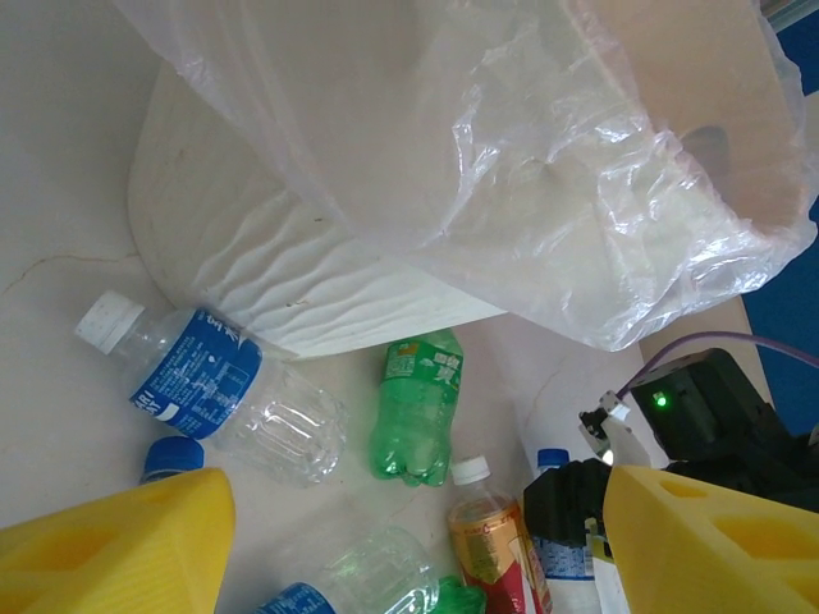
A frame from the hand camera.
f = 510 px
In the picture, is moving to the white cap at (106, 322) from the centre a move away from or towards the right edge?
away from
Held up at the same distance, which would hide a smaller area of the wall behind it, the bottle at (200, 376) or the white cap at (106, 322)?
the white cap
